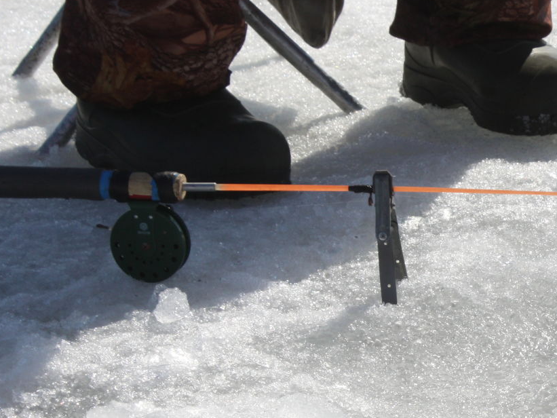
> How far from the camera would you say the black rubber boot at (184, 140) is, in centimeters?
184 cm.
> What's the range from the camera to the orange rod blank at (396, 189), in centimeters?
167 cm.
> Checking: how far is the ice fishing rod at (165, 231) from the orange rod blank at (396, 189), in centimeters?
21 cm.
